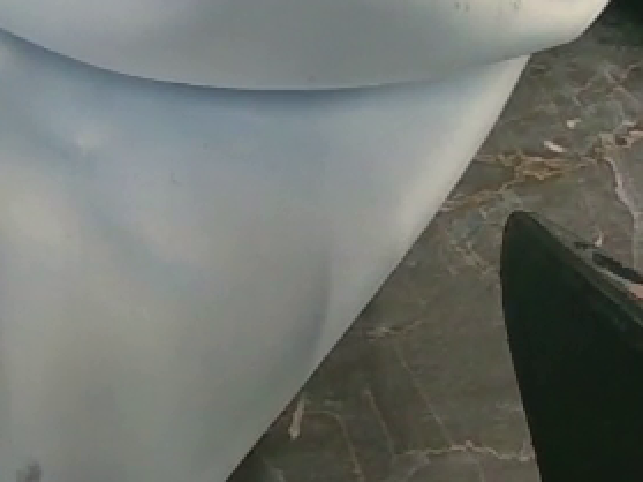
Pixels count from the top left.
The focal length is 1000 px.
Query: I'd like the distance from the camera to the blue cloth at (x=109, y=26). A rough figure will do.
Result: 17 centimetres.
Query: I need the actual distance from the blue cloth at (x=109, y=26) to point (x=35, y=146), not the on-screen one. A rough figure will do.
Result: 3 centimetres.
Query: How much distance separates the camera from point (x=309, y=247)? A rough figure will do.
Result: 19 centimetres.
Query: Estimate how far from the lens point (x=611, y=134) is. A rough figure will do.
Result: 22 centimetres.
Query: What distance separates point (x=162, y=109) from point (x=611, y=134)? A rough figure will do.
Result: 10 centimetres.
